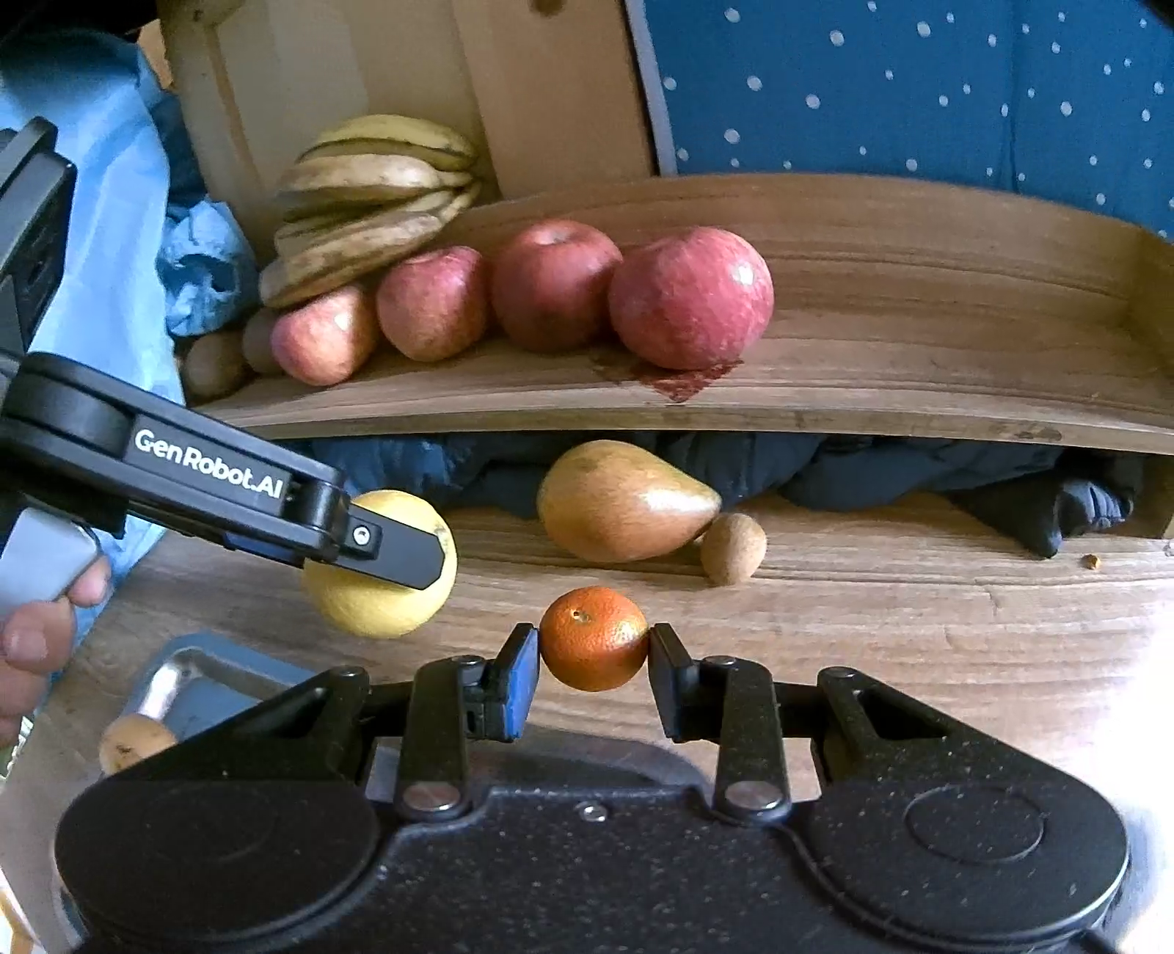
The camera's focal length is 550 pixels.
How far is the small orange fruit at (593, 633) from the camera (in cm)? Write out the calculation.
Actual size ≈ 2.7 cm
Opposite edges: (593, 586), (593, 690)
Size in pixels = 690 - 586 = 104 px
Depth = focal length * actual size / size in pixels = 550 * 2.7 / 104 = 14.3 cm
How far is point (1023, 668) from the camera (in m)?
0.156
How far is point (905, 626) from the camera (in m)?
0.187
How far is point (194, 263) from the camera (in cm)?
28.2
